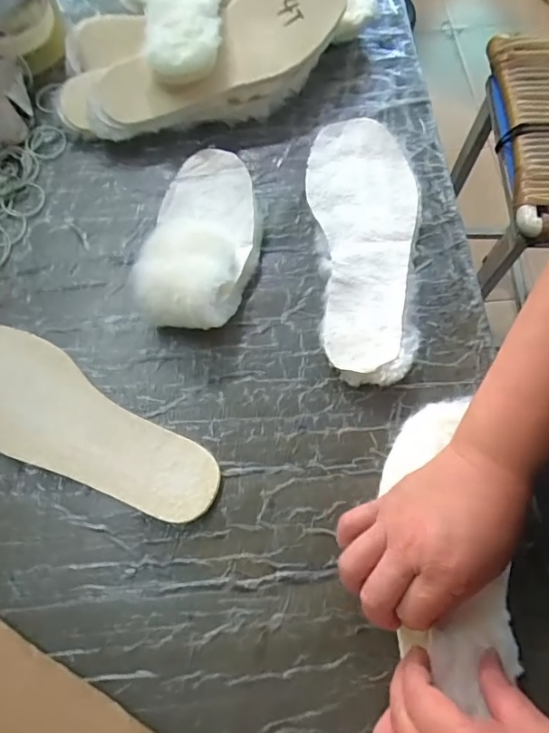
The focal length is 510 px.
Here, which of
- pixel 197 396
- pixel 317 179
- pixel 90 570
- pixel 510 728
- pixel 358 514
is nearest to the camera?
pixel 510 728

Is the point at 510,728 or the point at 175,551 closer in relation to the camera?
the point at 510,728

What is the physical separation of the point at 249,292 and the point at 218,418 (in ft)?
0.381

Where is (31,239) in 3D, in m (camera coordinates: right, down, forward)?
(-0.227, -0.119, 0.475)

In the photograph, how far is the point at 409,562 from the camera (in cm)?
29.5

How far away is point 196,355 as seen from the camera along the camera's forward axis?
0.437 metres

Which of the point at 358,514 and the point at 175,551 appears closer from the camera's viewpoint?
the point at 358,514

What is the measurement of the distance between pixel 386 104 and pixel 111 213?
11.86 inches

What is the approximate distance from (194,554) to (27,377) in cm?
19.9

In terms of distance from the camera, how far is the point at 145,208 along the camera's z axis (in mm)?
488

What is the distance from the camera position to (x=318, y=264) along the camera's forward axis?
1.494ft

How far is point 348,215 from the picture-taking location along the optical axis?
18.14 inches

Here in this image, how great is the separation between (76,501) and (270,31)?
45.6 centimetres

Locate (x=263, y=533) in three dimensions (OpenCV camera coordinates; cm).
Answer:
(-0.9, 12.6, 38.2)

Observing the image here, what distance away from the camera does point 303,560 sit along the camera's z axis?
1.228 ft

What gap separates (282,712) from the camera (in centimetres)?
33.9

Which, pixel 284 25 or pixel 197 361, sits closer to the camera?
pixel 197 361

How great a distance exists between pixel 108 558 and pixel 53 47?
0.520m

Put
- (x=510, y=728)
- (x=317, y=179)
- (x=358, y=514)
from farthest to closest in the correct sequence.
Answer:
(x=317, y=179), (x=358, y=514), (x=510, y=728)

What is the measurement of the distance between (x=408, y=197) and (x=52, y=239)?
0.333 meters

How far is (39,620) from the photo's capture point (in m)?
0.362

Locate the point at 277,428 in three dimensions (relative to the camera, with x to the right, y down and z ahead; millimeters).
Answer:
(3, 50, 412)

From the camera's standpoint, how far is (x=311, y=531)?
0.381 metres
